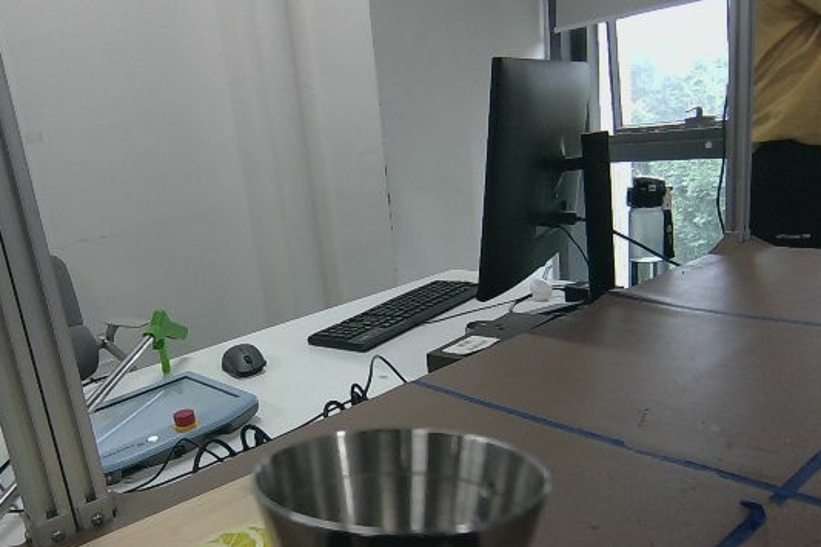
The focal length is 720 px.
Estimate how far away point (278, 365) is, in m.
1.276
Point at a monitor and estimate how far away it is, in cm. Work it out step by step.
Position in the image: (536, 114)
Opposite edges: (527, 276), (541, 61)
Apparent span = √((541 − 527)² + (276 − 61)²) = 215 px
Physical span ≈ 31.1 cm
Distance = focal length × physical span ÷ apparent span = 720 × 31.1 ÷ 215 = 104.1 cm
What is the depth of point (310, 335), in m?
1.382
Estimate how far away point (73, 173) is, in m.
2.426
